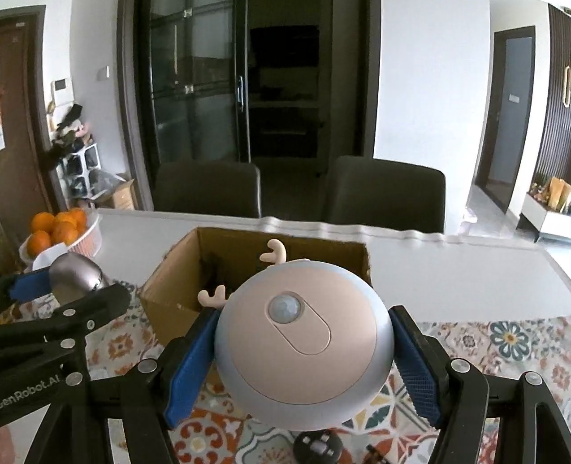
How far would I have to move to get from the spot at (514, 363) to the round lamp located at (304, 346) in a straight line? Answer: 444 mm.
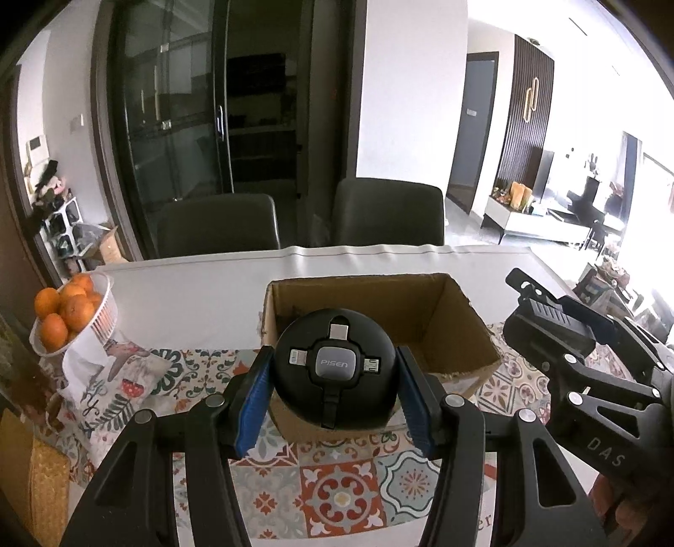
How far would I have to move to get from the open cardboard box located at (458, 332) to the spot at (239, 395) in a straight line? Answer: 299 mm.
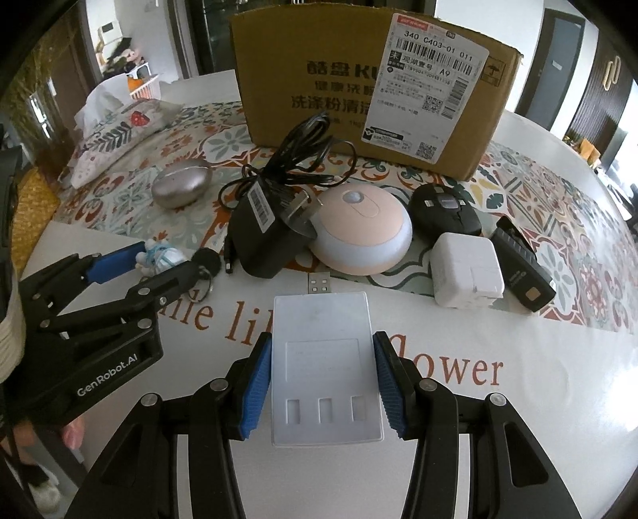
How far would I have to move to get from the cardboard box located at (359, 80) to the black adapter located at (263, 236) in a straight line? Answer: 146 mm.
